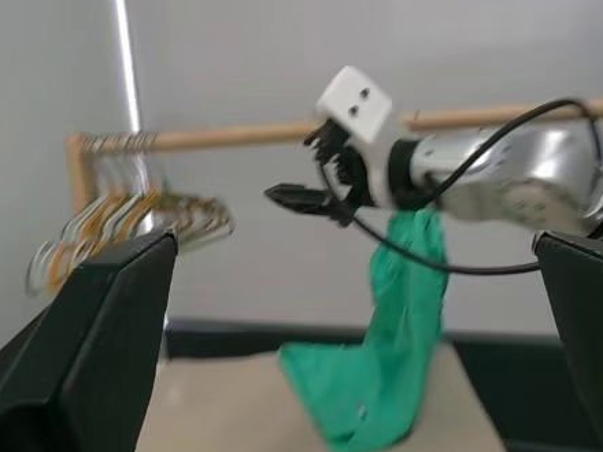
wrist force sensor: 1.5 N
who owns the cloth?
i can't tell who owns it from a photo.
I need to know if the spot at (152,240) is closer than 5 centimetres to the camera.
no
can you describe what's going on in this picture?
a robot arm is next to a hanging green cloth, with a bunch of hangers on a wooden rail off to the left.
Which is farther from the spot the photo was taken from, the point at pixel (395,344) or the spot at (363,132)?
the point at pixel (395,344)
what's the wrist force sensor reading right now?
1.5 N
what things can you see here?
robot arm, green cloth, hangers, wooden rail, black cable
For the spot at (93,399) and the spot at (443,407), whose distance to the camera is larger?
the spot at (443,407)
